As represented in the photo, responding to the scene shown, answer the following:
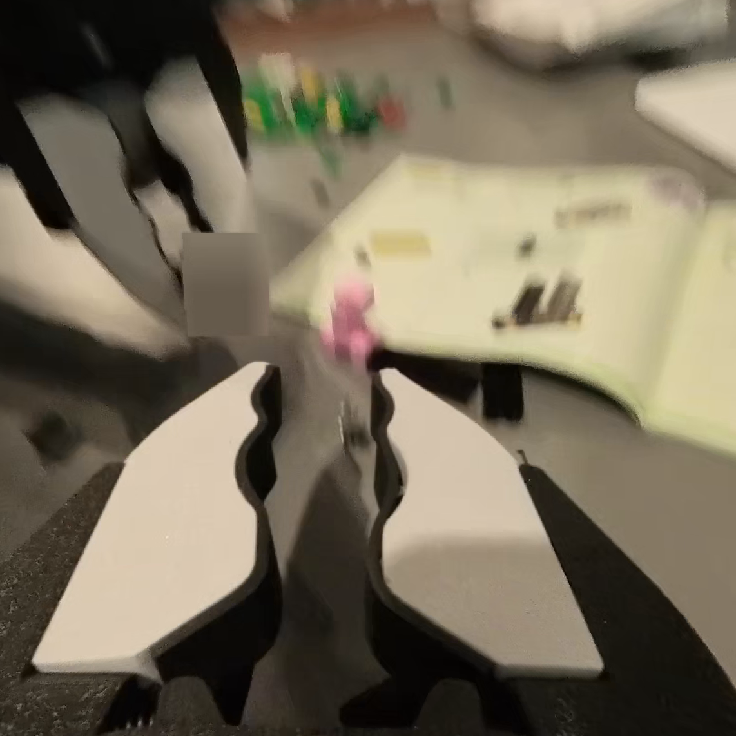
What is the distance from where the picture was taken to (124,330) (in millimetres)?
272

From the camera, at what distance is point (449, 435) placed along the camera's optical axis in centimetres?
10.2

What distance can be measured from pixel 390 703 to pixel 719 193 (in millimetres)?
339

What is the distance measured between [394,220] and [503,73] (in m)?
0.258

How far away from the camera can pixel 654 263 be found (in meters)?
0.265

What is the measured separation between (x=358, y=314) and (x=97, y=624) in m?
0.176

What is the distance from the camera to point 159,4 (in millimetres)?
196

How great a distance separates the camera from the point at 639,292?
249 millimetres

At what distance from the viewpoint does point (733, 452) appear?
0.661 feet

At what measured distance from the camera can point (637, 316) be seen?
0.240 m

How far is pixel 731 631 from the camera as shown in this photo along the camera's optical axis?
158 millimetres

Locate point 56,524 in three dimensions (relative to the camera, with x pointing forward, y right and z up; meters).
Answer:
(0.075, -0.049, -0.025)

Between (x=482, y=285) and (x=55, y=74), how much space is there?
199mm

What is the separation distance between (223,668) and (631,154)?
40.8 centimetres

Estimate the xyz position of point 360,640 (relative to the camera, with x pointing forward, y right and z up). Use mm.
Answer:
(157, -3, -87)

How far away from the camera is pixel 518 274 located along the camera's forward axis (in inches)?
10.67

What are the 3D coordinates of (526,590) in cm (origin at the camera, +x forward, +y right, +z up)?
(7.1, 2.1, -3.1)

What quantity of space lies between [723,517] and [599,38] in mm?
447
